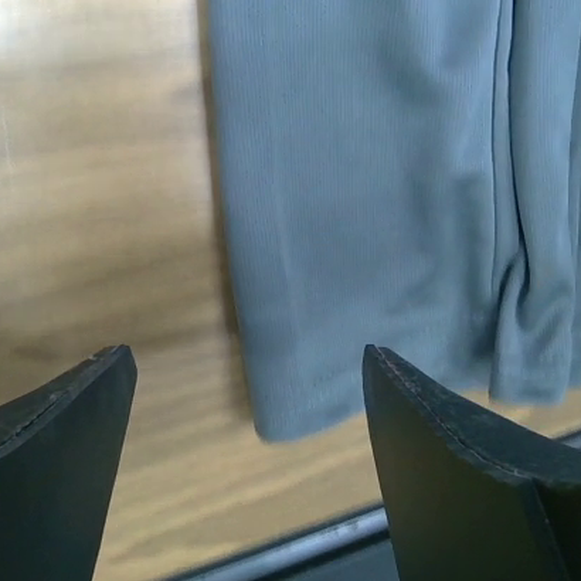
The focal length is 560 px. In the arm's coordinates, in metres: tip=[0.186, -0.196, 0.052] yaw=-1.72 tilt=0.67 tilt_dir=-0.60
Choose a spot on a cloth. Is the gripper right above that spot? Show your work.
Cloth: at (468, 140)
Where the gripper would land: (211, 311)
Offset right in the picture ~ 0.093 m
Offset up in the picture ~ 0.054 m
Picture right, in the arm's axes = (cos(yaw), sin(yaw)) = (cos(-1.72), sin(-1.72)) = (-0.149, -0.989)
Picture up, in the arm's axes = (-sin(yaw), cos(yaw)) = (0.989, -0.149)
Move = offset right * picture right + offset up * picture up = 0.093 * (-0.149, -0.989) + 0.054 * (0.989, -0.149) = (0.040, -0.100) m
Goal = tip + move = (0.186, -0.196) + (0.040, -0.100) = (0.226, -0.296) m
Length of the move = sqrt(0.040**2 + (-0.100)**2) = 0.108 m
Lined up (within 0.02 m)? 0.108 >= 0.02, so no
